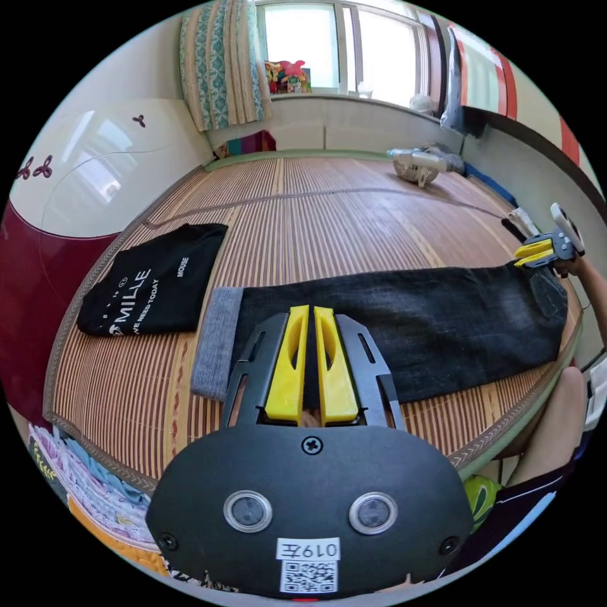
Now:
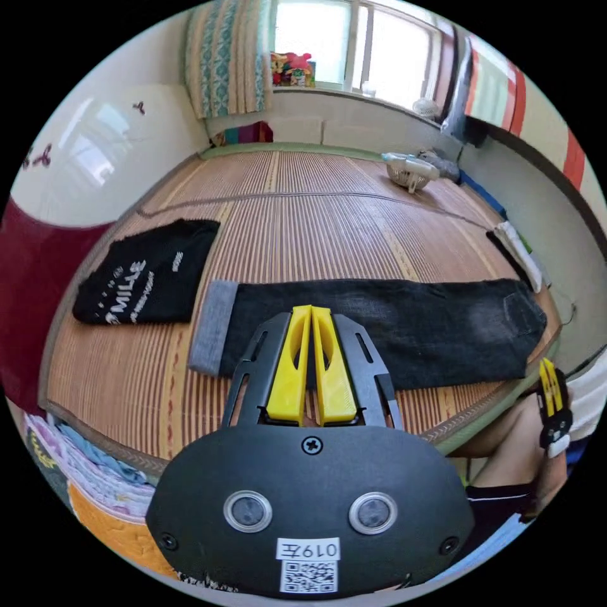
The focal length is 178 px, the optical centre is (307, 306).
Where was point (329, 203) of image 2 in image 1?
[341, 200]
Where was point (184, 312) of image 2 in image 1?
[190, 320]
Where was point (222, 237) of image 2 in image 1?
[230, 240]
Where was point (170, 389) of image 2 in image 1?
[174, 407]
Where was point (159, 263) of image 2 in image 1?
[164, 270]
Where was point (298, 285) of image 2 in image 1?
[314, 284]
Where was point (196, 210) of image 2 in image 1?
[202, 217]
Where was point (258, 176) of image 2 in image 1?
[264, 181]
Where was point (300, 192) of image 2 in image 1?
[309, 192]
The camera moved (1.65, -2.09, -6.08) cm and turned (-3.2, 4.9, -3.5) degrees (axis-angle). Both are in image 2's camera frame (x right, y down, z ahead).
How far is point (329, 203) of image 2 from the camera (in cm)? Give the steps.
Same point in image 1: (341, 200)
Lens distortion: too large to triangulate
Estimated depth ≈ 71.5 cm
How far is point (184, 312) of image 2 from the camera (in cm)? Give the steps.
Same point in image 1: (190, 320)
Lens distortion: too large to triangulate
Estimated depth ≈ 37.7 cm
